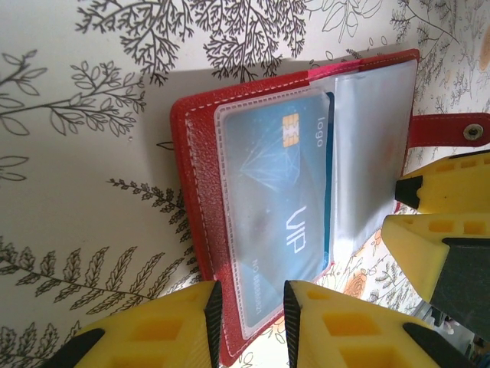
The gripper is lined up with the blue card seen at column 279, row 199 once it moves 0.010 m to the right and 0.019 m up.
The open red card holder seen at column 199, row 230 is positioned to the gripper's left.
The along-axis distance from the fingertips to the blue card seen at column 279, row 199 works out to 0.027 m.
For the jaws to point directly at the open red card holder seen at column 199, row 230, the camera frame direction is up.
